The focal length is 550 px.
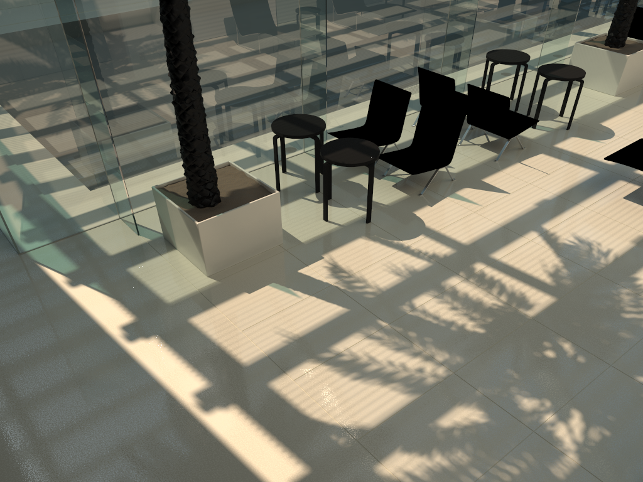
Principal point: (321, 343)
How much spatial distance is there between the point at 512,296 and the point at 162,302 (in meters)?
3.53

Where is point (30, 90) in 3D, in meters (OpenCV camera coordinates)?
(-2.85, -2.47, 5.36)

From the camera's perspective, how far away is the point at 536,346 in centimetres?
501

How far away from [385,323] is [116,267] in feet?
9.85

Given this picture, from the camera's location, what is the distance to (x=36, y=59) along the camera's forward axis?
17.3 ft

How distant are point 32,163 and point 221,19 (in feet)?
8.64

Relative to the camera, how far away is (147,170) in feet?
21.6

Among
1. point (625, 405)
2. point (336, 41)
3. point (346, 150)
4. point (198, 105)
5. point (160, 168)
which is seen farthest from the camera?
point (336, 41)

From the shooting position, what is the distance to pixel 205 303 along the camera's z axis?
5.50 metres

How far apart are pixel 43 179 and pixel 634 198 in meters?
7.05

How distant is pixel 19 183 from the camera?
5752 mm

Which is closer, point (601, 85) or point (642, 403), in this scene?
point (642, 403)

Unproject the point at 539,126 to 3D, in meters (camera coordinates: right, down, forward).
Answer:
(3.41, -3.40, 8.59)

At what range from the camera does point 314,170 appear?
7573 mm

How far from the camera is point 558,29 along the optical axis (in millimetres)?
9915

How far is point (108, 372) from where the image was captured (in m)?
4.82

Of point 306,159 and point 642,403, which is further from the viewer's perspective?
point 306,159

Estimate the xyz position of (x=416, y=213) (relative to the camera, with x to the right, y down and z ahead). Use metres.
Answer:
(1.17, -1.60, 6.73)

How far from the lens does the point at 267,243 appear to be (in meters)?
6.11

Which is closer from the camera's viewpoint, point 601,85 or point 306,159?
point 306,159

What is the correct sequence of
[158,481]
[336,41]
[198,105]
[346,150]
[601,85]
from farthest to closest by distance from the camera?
[601,85] > [336,41] > [346,150] > [198,105] > [158,481]

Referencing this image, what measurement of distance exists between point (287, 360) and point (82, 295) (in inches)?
92.5

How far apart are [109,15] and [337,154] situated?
2657mm
